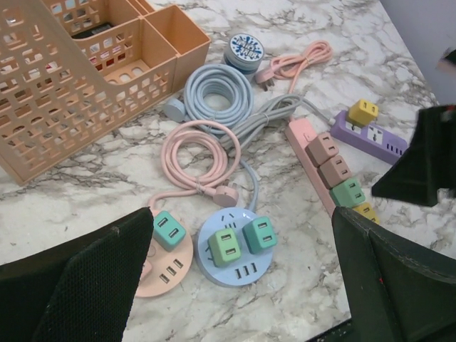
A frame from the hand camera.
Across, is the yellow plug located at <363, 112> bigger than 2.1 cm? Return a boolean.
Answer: True
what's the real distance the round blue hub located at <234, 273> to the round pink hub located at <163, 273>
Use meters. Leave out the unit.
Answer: 0.091
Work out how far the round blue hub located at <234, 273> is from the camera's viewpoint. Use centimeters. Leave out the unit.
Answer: 40.8
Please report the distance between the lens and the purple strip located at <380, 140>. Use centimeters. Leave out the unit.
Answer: 60.0
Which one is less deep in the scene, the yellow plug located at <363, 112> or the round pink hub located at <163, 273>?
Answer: round pink hub
